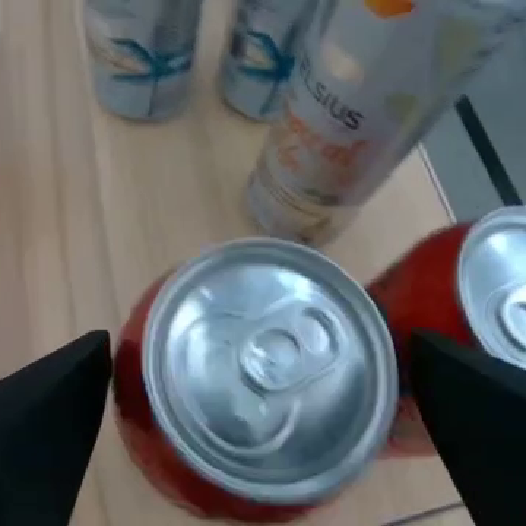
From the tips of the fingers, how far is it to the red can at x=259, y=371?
0.6 inches
